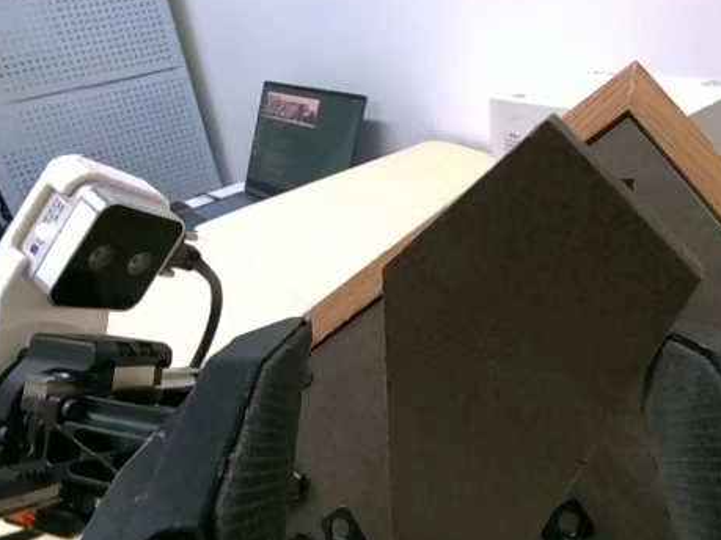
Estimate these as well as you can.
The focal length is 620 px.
The camera sees pixel <514, 273> at a depth of 10.1 cm.
As for pixel <423, 281> and pixel <62, 294>, the farther away is pixel <62, 294>.
Pixel <451, 305> and pixel <465, 485> differ in depth, and the closer of them is pixel <451, 305>.
Along the camera's viewing axis, pixel <688, 223> is 13.5 cm out.
Along the camera's viewing axis, pixel <459, 418> is 12.6 cm out.
Measured point to point, pixel <459, 418> and pixel <688, 223> are 6.8 cm apart.
